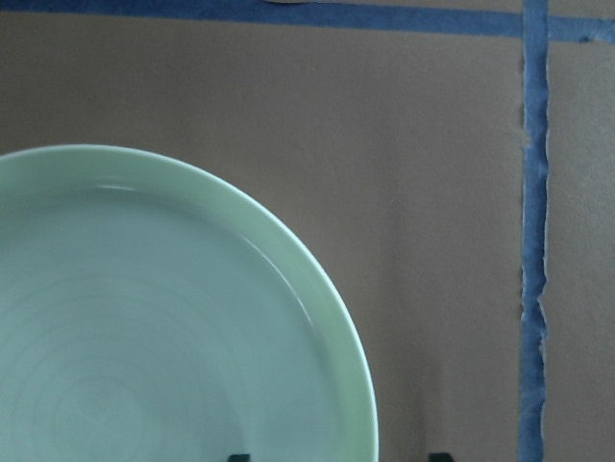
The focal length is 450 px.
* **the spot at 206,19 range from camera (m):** 0.165
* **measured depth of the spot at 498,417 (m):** 0.157
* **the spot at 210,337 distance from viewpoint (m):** 0.153
